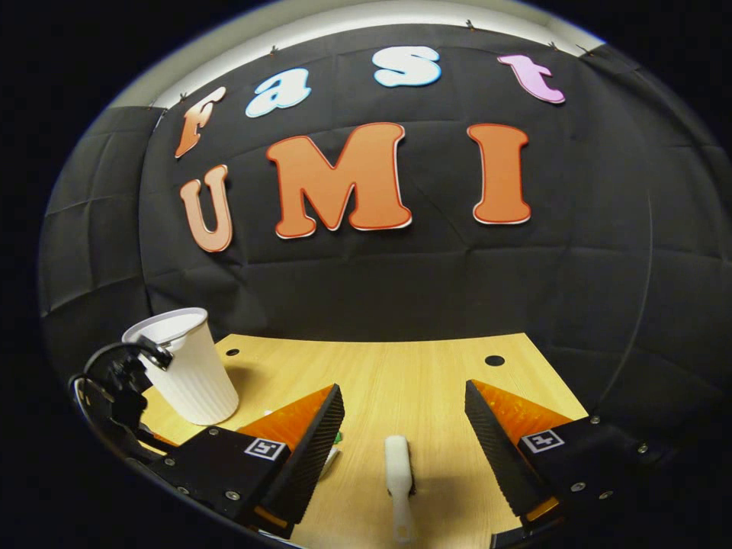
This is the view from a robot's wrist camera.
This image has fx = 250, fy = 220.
How far away does point 345,438 sit from the point where this was shot, in mm? -> 339 mm
Straight-line distance, point 441,258 to point 256,324, in mm? -> 650 mm
What's the straight distance from point 238,399 over to point 345,438, in mm? -> 281 mm
Tell me if point 256,324 is nearer to the camera than 500 mm. Answer yes or no. -> No
